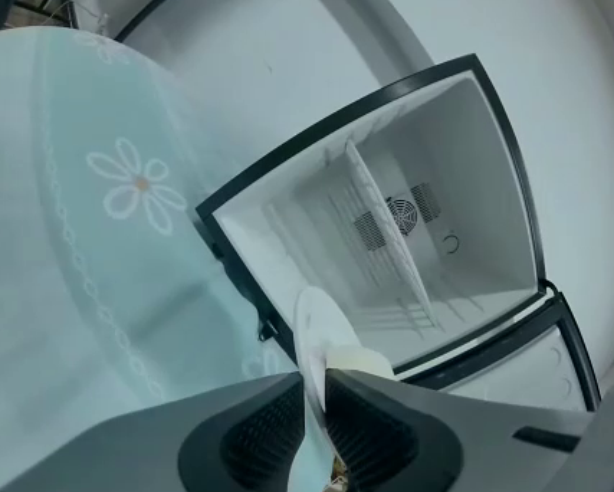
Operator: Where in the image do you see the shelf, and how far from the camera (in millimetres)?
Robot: column 377, row 243, 471 mm
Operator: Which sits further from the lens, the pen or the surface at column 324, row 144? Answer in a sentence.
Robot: I can't tell, because I don't see any pen.
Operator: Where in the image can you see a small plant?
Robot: No small plant in view, so I can't say.
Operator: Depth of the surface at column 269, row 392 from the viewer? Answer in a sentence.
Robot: The camera sees the surface at column 269, row 392 at a depth of 78 mm.
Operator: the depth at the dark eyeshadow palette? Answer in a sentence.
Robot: There isn't a dark eyeshadow palette in this view.
